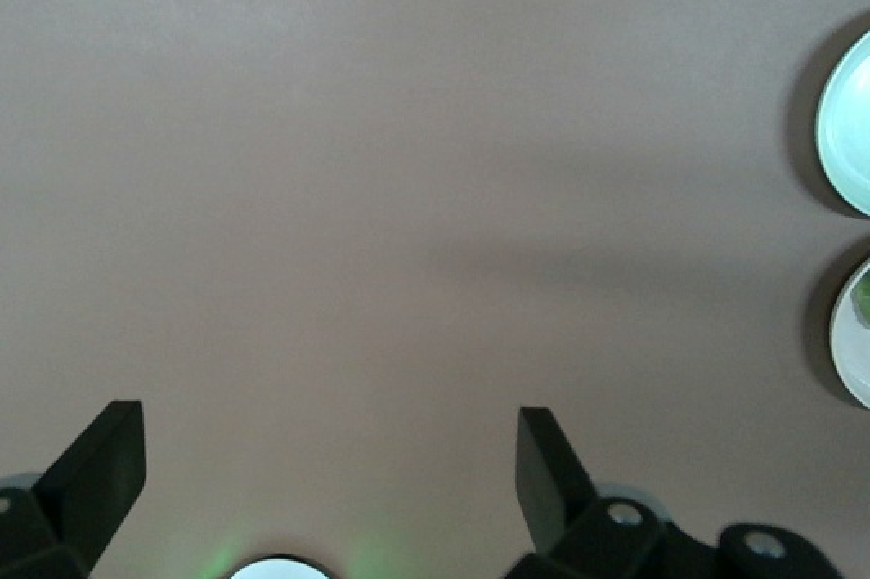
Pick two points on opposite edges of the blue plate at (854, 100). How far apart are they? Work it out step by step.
Real size ≈ 14.1 cm
Edges: (852, 46), (852, 205)
Size in pixels = 205 - 46 = 159 px
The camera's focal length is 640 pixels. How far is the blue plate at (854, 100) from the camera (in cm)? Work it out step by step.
Depth = focal length × real size / size in pixels = 640 × 14.1 / 159 = 56.8 cm
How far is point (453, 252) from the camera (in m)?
0.617
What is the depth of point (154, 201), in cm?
62.0
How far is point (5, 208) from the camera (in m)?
0.628
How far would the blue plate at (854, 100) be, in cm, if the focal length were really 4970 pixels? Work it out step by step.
Depth = focal length × real size / size in pixels = 4970 × 14.1 / 159 = 440.7 cm
